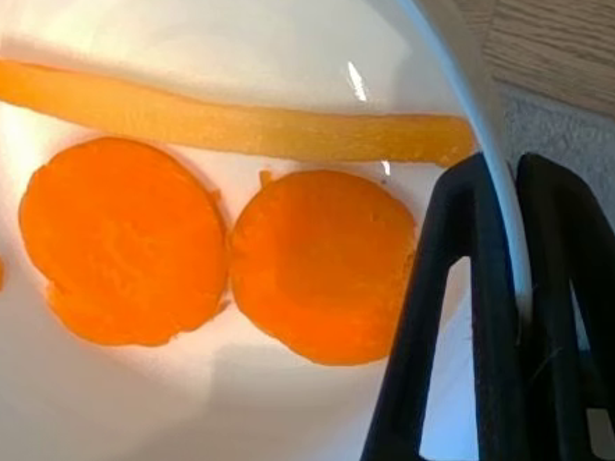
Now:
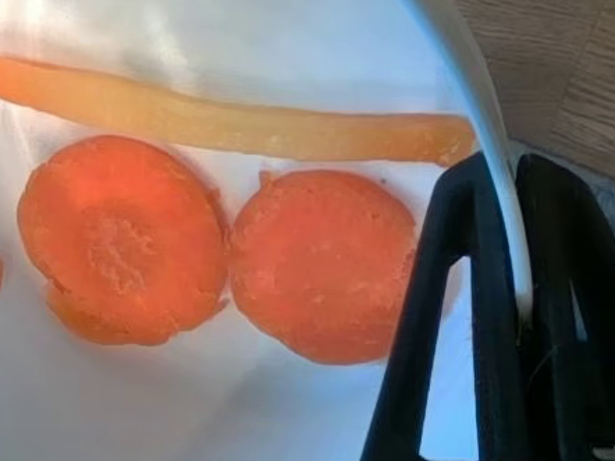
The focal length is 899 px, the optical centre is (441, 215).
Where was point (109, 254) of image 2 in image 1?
moved
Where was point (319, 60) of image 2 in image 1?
moved
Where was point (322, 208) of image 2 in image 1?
moved
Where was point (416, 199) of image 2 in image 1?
moved
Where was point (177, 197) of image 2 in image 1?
moved
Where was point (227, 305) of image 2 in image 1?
moved
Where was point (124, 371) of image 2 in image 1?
moved
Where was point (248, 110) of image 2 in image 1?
moved
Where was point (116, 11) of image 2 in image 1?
moved
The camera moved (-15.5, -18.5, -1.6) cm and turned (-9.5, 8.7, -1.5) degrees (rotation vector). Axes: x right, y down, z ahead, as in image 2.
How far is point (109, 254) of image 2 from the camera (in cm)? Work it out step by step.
Same point in image 1: it moved, so can't triangulate
Estimated depth ≈ 14.9 cm
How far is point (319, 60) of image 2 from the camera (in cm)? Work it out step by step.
Same point in image 1: it moved, so can't triangulate
Estimated depth ≈ 13.7 cm
